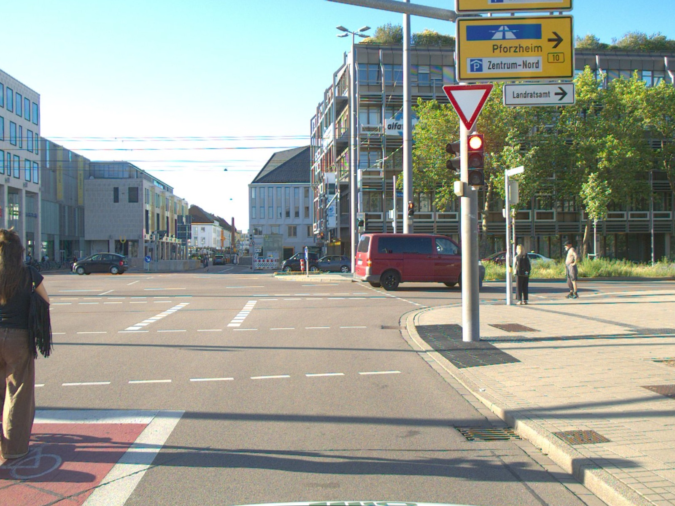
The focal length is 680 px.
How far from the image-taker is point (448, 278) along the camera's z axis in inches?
985

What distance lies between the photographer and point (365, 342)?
37.0ft

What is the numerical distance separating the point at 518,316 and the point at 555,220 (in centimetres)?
5669

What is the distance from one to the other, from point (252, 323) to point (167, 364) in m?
5.03

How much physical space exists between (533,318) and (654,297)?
731 centimetres

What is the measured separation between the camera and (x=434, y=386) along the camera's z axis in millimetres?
7660

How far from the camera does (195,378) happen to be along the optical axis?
7979mm

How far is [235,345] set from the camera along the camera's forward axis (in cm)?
1076

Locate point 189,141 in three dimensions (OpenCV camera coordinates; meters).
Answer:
(-7.33, -5.26, 33.58)

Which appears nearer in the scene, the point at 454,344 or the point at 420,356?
the point at 420,356

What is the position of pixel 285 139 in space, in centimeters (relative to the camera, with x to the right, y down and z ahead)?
(-262, -548, 3437)

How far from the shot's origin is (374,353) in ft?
32.6

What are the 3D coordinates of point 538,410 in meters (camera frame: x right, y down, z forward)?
(1.89, 1.41, 6.45)

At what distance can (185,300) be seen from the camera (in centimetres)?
2012

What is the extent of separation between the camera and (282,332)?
41.3ft

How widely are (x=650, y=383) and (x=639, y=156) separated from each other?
197 feet

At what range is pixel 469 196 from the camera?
6843 cm

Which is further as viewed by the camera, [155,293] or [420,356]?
[155,293]

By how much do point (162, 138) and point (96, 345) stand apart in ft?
80.2

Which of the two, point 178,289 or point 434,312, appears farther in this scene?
point 178,289

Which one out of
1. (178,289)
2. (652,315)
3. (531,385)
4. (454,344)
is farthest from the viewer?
(178,289)

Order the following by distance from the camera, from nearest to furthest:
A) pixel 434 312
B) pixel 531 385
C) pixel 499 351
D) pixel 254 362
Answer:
pixel 531 385, pixel 254 362, pixel 499 351, pixel 434 312

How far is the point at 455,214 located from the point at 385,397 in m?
61.9
